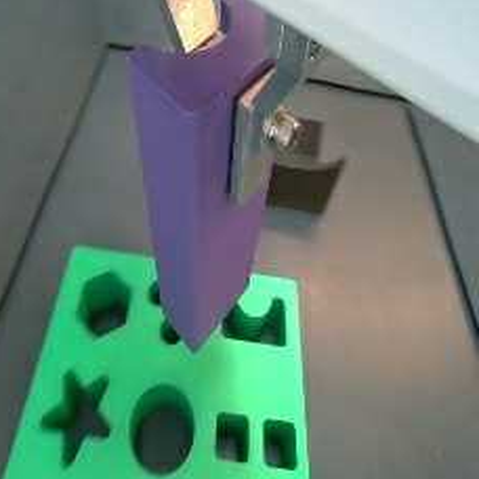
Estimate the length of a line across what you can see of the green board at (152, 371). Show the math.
Real size ≈ 22.8 cm
Edges: (36, 371), (301, 371)
Apparent size = 301 − 36 = 265 px
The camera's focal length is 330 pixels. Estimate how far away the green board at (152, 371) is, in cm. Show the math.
Depth = focal length × real size ÷ apparent size = 330 × 22.8 ÷ 265 = 28.4 cm
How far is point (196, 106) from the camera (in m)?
0.107
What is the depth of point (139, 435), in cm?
29.4
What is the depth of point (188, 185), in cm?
12.8
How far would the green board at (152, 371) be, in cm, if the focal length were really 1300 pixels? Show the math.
Depth = focal length × real size ÷ apparent size = 1300 × 22.8 ÷ 265 = 111.8 cm
